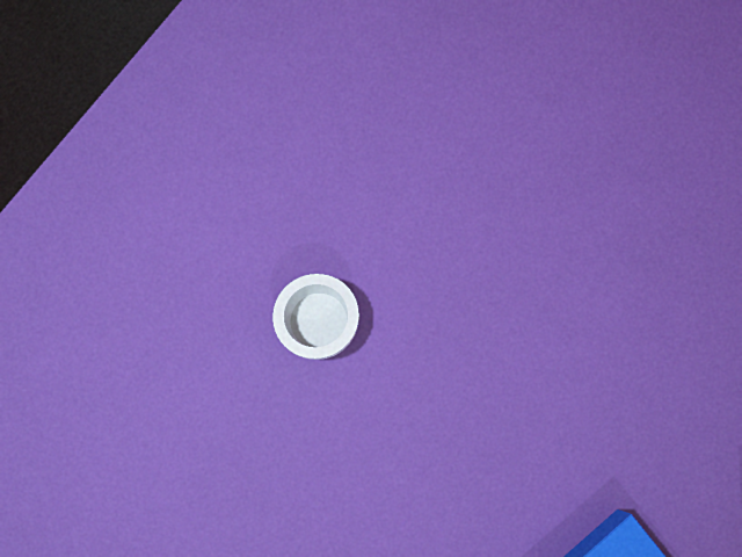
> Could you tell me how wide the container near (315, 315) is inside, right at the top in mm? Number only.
29
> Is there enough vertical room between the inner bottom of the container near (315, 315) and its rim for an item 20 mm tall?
No.
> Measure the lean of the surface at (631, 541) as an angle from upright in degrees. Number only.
90
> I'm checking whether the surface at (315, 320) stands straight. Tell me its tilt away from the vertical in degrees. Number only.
90
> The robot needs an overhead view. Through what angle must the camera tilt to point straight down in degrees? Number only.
15
